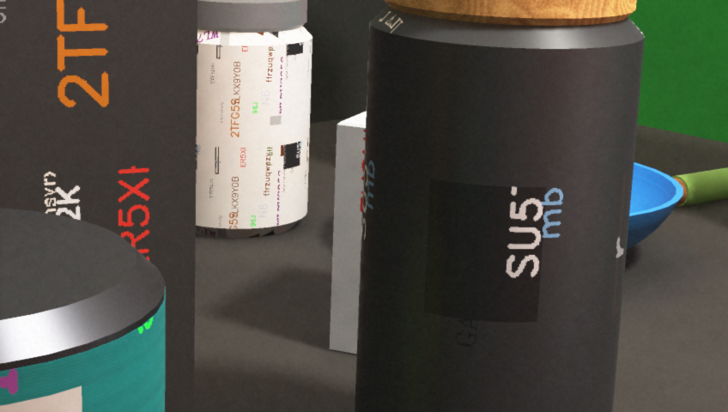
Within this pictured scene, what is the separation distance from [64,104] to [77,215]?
3.0 centimetres

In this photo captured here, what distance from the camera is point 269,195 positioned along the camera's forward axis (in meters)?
0.66

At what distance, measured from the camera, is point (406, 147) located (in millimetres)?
374

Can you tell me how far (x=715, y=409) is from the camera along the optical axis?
0.48 meters

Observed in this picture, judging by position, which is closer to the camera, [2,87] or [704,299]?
[2,87]

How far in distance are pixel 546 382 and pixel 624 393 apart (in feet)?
0.40

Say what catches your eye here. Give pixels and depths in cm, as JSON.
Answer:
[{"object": "jar", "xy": [251, 117], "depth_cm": 64.3}]

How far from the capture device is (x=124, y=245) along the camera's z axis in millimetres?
213

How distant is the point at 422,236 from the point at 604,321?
5.6cm

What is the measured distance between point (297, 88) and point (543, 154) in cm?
30.2

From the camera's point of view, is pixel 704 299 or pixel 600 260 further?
pixel 704 299

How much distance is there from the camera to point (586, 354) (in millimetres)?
386

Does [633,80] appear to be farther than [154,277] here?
Yes

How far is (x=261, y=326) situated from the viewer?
21.55 inches

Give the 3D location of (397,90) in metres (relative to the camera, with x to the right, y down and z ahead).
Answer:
(0.008, -0.029, 0.374)

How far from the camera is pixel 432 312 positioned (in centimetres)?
37.9

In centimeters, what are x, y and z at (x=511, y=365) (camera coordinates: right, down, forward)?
(3.8, 4.1, 37.7)

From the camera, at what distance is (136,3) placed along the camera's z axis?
37.4cm
